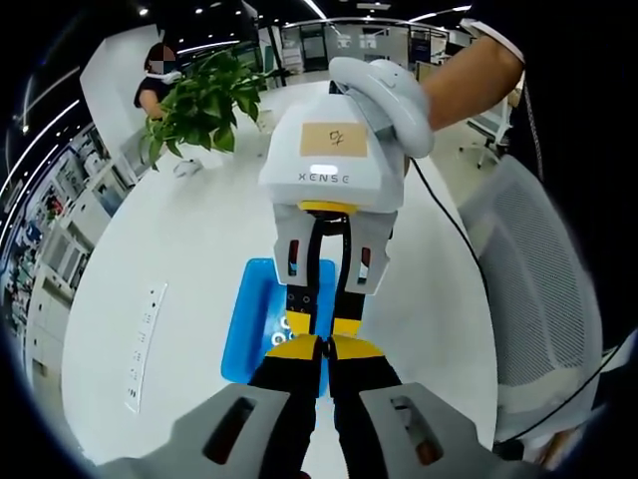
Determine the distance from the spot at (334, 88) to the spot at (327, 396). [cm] 29.9 cm
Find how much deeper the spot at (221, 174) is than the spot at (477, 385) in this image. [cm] 36.5 cm
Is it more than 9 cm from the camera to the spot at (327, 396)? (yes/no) yes
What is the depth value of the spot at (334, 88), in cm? 10.0 cm
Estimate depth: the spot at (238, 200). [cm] 45.1 cm
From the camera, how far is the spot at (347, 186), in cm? 7.6 cm
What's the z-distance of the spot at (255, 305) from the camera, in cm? 28.0 cm
